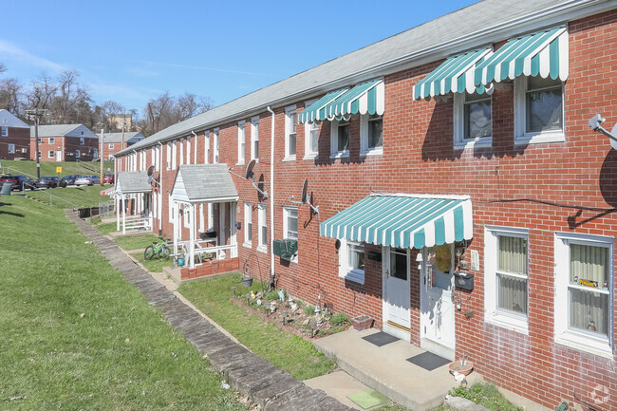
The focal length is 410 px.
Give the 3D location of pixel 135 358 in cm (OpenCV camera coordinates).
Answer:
(-339, 299, 802)

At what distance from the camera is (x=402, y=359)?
8141 millimetres

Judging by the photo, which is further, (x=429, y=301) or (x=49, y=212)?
(x=49, y=212)

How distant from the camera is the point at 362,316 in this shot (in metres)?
10.1

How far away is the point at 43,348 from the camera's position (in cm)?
782

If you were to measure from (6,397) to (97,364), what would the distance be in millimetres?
1503

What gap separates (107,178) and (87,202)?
693 inches

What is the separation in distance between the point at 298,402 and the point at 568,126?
583 centimetres

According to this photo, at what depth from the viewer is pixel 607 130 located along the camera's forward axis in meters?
5.76

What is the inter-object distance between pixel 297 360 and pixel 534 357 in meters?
4.52

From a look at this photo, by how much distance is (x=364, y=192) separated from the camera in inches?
400

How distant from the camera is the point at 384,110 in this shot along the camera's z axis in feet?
31.3

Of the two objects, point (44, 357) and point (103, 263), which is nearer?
point (44, 357)

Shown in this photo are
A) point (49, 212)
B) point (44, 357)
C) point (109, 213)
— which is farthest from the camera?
point (109, 213)

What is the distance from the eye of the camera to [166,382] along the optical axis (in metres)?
7.15

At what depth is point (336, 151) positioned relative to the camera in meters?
11.3

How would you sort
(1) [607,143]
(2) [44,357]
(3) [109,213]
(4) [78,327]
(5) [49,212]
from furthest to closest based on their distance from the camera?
(3) [109,213], (5) [49,212], (4) [78,327], (2) [44,357], (1) [607,143]

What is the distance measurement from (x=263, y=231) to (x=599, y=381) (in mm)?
11093

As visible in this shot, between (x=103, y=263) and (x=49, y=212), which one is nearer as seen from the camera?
(x=103, y=263)

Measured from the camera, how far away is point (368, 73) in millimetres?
9703

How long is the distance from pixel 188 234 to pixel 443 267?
16.6m

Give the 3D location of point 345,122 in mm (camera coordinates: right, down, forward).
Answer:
(984, -2224, 11039)

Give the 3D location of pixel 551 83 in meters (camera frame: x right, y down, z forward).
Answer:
(3.83, -1.94, 6.48)
